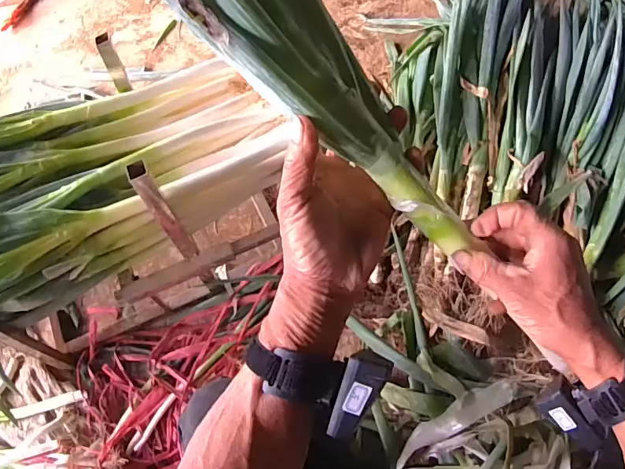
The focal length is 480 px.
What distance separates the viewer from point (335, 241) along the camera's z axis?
1.142ft

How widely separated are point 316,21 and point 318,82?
57 mm

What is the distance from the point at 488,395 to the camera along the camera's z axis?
70.4 centimetres

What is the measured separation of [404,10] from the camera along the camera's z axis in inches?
48.98

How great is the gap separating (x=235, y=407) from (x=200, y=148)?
1.486ft

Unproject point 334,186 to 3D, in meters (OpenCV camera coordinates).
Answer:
(0.017, -0.037, 0.371)

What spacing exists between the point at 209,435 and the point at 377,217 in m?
0.211

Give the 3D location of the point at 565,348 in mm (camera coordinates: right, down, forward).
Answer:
(176, 87, 303)

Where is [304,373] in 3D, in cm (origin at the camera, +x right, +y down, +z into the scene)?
(-0.7, 10.0, 33.5)

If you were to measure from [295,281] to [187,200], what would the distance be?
1.273 ft

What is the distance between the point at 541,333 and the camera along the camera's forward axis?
12.31 inches

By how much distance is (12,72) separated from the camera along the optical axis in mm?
1253

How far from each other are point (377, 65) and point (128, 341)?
0.888 metres

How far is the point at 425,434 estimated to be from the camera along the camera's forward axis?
0.735 metres

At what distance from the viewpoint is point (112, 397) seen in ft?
2.784

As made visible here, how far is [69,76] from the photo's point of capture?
1217mm

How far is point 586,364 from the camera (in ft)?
0.965
